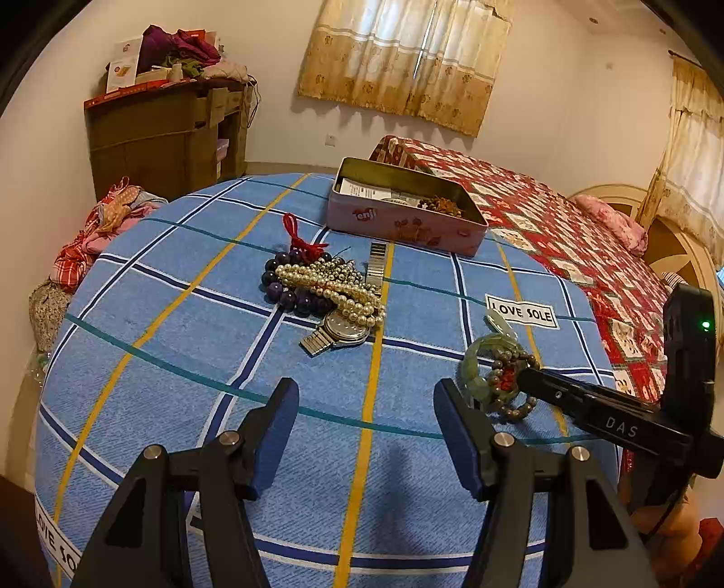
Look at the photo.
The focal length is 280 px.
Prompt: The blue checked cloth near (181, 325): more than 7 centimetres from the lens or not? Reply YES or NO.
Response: YES

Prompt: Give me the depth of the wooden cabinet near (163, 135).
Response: 70.1 centimetres

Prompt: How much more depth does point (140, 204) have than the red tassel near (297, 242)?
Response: 52.6 centimetres

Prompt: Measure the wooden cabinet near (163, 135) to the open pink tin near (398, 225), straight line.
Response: 108.2 centimetres

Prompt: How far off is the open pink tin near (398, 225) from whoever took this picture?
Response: 31.3 centimetres

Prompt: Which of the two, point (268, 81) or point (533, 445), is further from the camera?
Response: point (268, 81)

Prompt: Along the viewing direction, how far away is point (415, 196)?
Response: 42.9 centimetres

